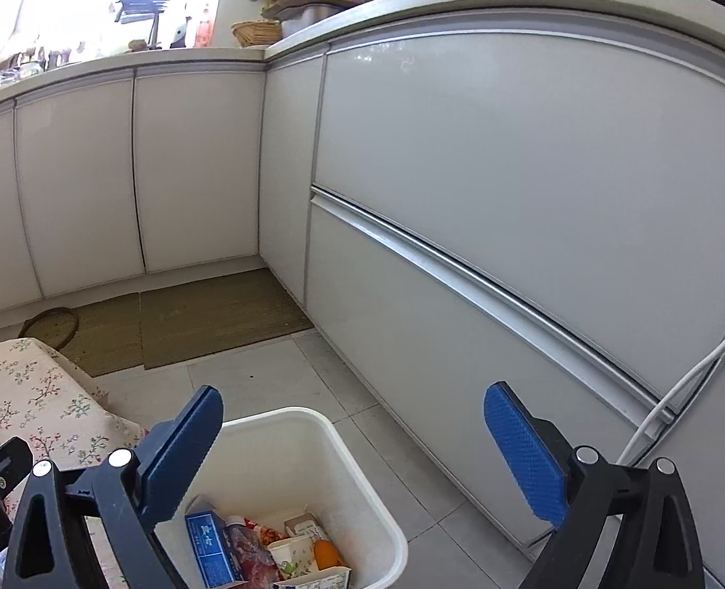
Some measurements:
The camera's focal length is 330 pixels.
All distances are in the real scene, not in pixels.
Operator: Say how far the spot at pixel <318, 555> is from the spot at pixel <266, 483>.
Robot: 5.8 inches
Operator: Is the spot at pixel <472, 488> at less than 26 inches from the camera? (Y/N)
Robot: Y
Operator: Is it the case that the spot at pixel <267, 85> is closer to the camera than the spot at pixel <266, 483>? (Y/N)
Robot: N
Operator: Report the depth difference of the spot at pixel <451, 153> with respect to the spot at pixel <550, 72>.
Robot: 5.5 inches
Operator: please estimate depth for the spot at pixel <318, 555>
Robot: 14.4 inches
Operator: Judging from the image, how far is the spot at pixel <610, 401> from the spot at pixel <472, 488>?
Robot: 11.4 inches
Operator: What is the Euclidean distance between the spot at pixel <550, 72> and the spot at pixel <451, 153>?
Robot: 6.6 inches
